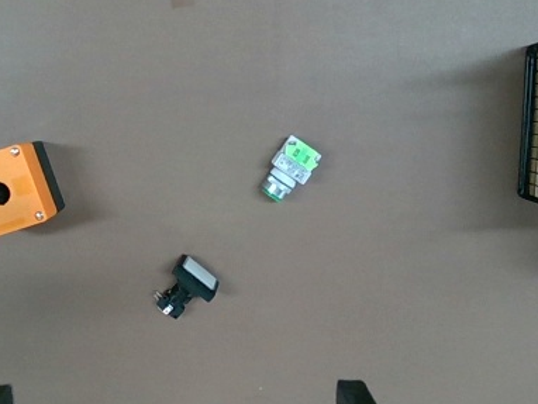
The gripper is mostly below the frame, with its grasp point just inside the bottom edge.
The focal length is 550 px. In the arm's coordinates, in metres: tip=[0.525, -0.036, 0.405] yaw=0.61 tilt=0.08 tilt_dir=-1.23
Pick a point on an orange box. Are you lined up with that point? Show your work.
Orange box: pixel (9, 190)
Going straight down, the gripper lands at: (211, 182)
Error right in the picture ≈ -0.191 m
Error up in the picture ≈ 0.006 m
Picture right, in the arm's axes = (cos(yaw), sin(yaw)) = (cos(0.61), sin(0.61)) = (0.820, 0.573)
Picture up, in the arm's axes = (-sin(yaw), cos(yaw)) = (-0.573, 0.820)
Move = error right · picture right + error up · picture up = -0.191 · (0.820, 0.573) + 0.006 · (-0.573, 0.820) = (-0.160, -0.105) m
Goal = tip + move = (0.525, -0.036) + (-0.160, -0.105) = (0.365, -0.141) m
Length of the move = √((-0.160)² + (-0.105)²) = 0.191 m
Lined up (within 0.02 m)? 0.191 ≥ 0.02, so no
